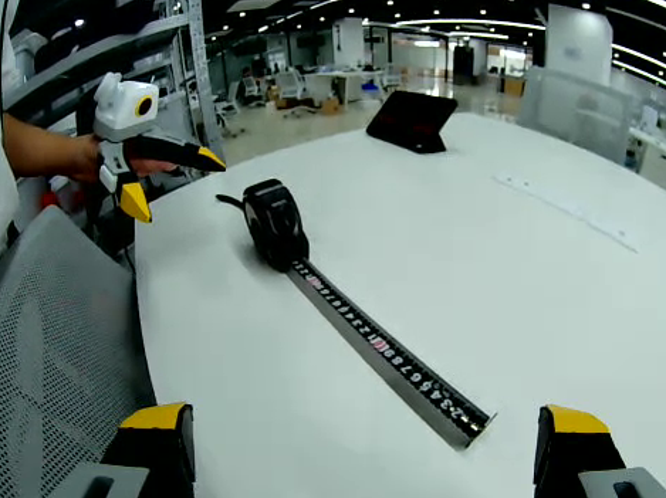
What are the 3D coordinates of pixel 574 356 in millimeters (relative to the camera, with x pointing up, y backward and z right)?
(-95, -190, 211)

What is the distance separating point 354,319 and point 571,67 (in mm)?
5623

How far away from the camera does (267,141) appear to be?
3.124m

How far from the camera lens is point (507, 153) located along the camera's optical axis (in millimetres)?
603

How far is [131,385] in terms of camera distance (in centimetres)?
23.1

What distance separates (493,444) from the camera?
5.96 inches

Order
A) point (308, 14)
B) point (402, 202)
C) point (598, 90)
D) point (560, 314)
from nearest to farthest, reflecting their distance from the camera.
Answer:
point (560, 314) → point (402, 202) → point (598, 90) → point (308, 14)

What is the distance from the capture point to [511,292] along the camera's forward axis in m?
0.262

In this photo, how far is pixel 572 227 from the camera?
1.134 ft

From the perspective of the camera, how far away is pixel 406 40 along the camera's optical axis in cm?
477.6

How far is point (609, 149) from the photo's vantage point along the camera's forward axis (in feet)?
2.248

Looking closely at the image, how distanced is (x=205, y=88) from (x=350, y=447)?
1036 millimetres

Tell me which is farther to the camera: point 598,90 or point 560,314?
point 598,90

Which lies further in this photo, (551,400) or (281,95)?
(281,95)

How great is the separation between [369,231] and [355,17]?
6122mm

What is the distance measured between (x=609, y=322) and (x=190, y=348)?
1.378 ft

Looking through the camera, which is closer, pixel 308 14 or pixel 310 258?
pixel 310 258

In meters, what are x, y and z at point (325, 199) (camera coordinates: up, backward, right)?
(0.074, -0.447, -0.011)

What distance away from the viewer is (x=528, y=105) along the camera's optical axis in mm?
883

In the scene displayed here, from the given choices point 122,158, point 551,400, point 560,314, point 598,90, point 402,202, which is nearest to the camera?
point 551,400

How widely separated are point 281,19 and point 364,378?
20.815 ft

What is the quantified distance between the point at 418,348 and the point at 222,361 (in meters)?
0.165

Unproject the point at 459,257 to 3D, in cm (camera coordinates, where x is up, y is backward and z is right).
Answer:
(-0.9, -31.5, 14.1)
